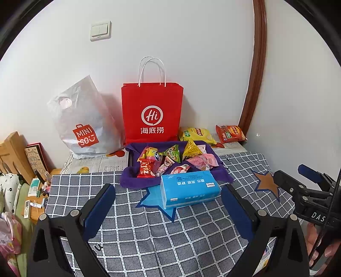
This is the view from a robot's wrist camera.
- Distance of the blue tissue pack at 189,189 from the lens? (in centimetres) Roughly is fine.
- Roughly 33 centimetres.
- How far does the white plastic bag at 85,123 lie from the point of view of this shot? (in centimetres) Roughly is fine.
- That's 40 centimetres.
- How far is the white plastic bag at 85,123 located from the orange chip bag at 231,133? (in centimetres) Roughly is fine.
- It's about 71 centimetres.
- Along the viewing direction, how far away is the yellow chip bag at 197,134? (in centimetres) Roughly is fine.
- Close to 63 centimetres.
